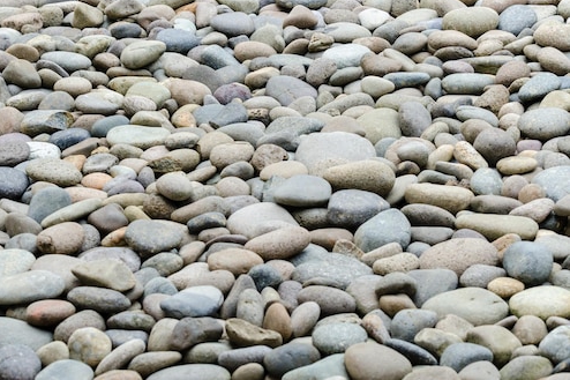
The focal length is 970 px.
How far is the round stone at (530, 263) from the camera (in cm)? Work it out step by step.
Edge pixels: (501, 263), (553, 263)
Physical span ≈ 14.2 cm
Span in the image = 553 - 501 = 52 px
Distance = focal length × physical span / span in the image = 970 × 14.2 / 52 = 264.9 cm
